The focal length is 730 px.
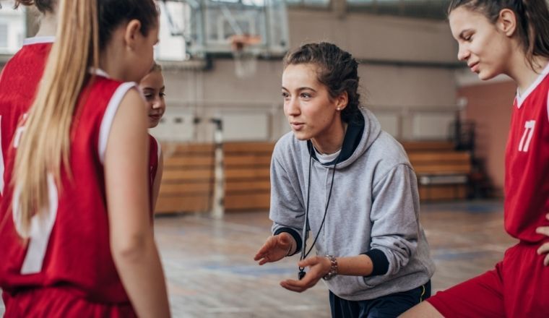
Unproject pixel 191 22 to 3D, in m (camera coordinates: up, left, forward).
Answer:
(2.52, 1.54, 13.43)

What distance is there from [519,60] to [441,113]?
15566mm

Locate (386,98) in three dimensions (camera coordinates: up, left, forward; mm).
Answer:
(1383, -2575, 16641)

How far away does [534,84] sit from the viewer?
2188 mm

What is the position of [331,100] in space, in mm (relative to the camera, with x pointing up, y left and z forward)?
(201, -196, 2477)

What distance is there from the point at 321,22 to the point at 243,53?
6.85 ft

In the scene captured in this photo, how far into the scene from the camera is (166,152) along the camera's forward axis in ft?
47.2

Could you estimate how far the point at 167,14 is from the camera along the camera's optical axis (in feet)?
43.5

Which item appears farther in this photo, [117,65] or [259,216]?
[259,216]

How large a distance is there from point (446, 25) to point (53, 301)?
16.6 meters

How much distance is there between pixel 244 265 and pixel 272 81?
823 cm

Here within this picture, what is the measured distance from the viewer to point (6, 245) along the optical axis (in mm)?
1572

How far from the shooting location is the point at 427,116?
1717cm

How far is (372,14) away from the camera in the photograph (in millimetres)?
16344

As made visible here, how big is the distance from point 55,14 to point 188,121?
12.8 metres

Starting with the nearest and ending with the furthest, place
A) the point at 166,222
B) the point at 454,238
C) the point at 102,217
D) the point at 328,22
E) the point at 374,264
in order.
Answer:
the point at 102,217, the point at 374,264, the point at 454,238, the point at 166,222, the point at 328,22

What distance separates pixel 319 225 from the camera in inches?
102

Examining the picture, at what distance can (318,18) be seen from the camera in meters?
15.7

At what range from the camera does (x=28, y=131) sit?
1.52 m

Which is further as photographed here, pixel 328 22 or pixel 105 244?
pixel 328 22

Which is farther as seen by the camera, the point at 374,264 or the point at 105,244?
the point at 374,264

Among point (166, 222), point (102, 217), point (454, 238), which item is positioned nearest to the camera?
point (102, 217)

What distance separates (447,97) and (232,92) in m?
5.59
